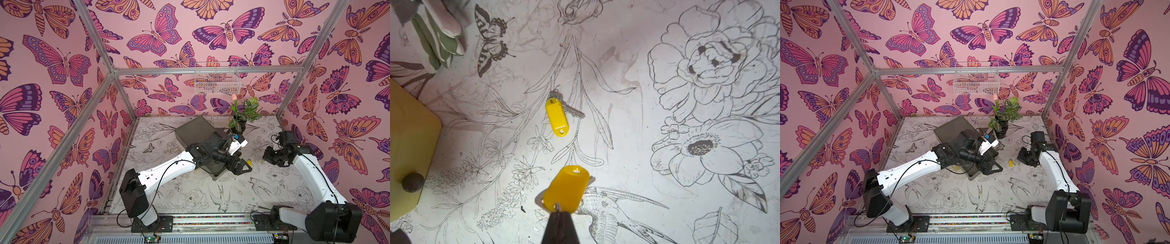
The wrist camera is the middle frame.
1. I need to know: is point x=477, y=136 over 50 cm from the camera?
No.
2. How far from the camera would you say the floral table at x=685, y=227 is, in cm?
23.2 cm.
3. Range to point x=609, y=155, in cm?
23.3 cm.
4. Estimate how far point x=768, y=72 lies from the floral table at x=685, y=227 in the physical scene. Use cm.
16.9 cm.
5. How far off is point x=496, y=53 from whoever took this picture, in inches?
9.5 in.
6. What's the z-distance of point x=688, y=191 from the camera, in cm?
22.5 cm.
